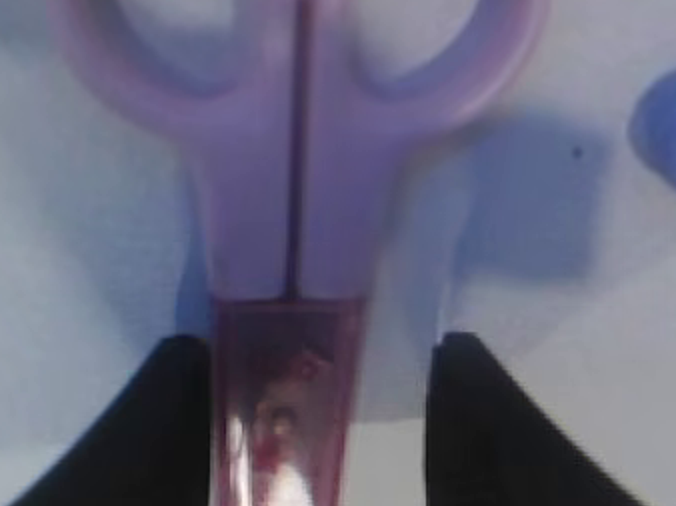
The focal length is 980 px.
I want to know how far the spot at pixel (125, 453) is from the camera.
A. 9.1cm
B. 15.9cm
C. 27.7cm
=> A.
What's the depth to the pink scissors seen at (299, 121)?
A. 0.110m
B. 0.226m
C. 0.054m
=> A.
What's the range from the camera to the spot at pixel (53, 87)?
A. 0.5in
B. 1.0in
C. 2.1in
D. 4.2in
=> D.
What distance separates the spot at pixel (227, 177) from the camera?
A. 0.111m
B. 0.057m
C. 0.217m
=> A.
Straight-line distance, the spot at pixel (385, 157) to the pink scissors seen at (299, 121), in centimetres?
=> 1.1cm
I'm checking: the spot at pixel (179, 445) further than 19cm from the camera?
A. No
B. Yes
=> A.
